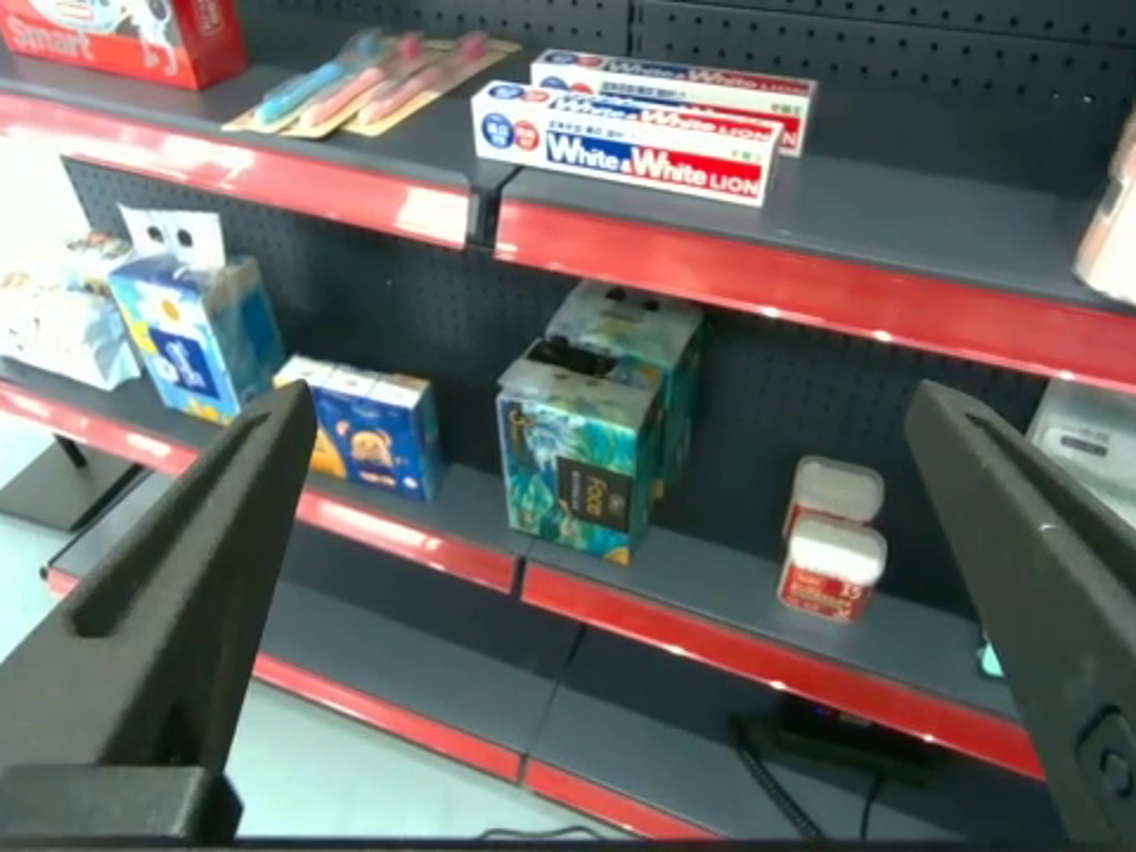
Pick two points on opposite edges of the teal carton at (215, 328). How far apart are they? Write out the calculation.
Physical span ≈ 14.5 cm
Endpoints: (142, 353), (270, 311)
Apparent span = √((270 - 142)² + (353 - 311)²) = 135 px
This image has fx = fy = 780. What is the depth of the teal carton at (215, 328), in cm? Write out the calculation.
Depth = focal length · physical span / apparent span = 780 · 14.5 / 135 = 83.8 cm
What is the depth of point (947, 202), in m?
0.501
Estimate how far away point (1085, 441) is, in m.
0.691
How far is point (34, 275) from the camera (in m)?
0.910
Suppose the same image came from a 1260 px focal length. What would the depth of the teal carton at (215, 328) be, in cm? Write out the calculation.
Depth = focal length · physical span / apparent span = 1260 · 14.5 / 135 = 135.3 cm
